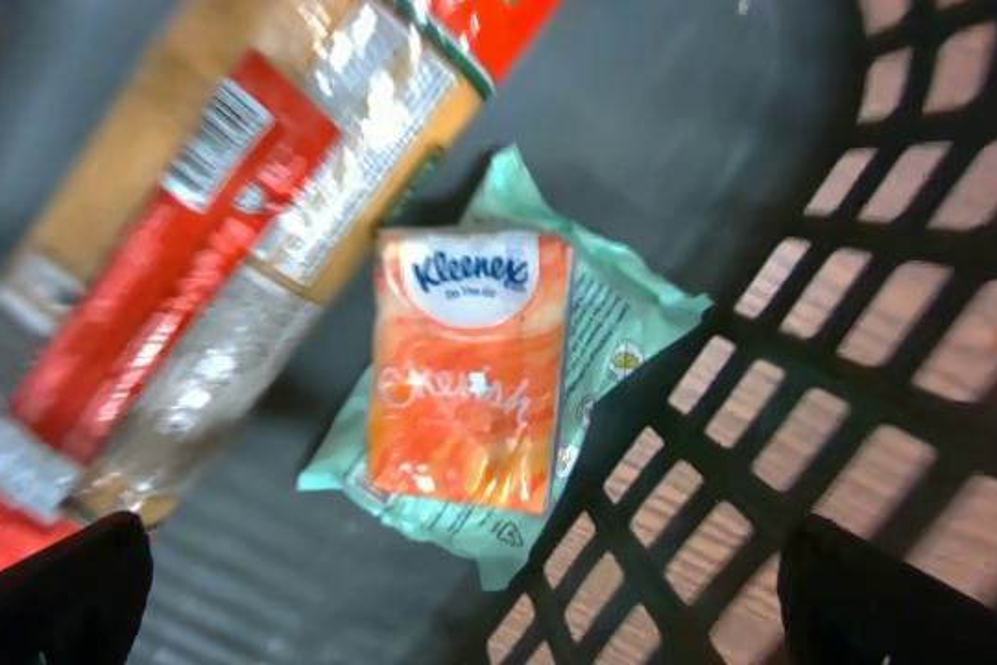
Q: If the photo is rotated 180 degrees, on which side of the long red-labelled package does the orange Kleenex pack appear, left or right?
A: Left
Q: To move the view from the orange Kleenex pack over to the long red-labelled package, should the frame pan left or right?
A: Left
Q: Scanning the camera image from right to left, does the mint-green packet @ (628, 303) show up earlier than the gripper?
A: Yes
